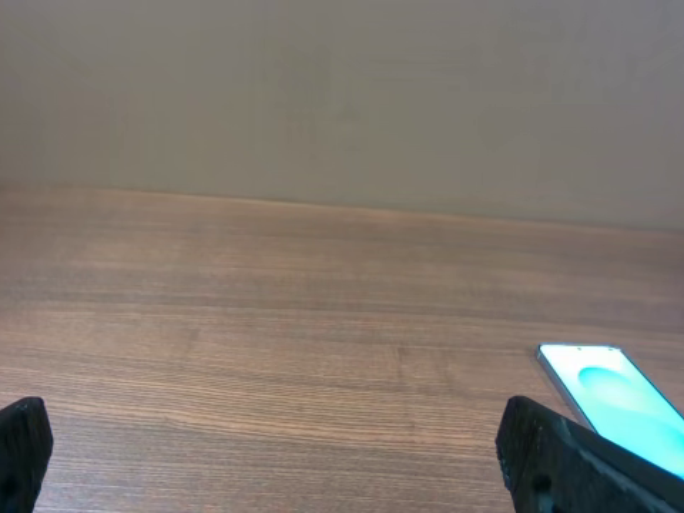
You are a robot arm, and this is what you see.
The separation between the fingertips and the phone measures 34.4 cm.
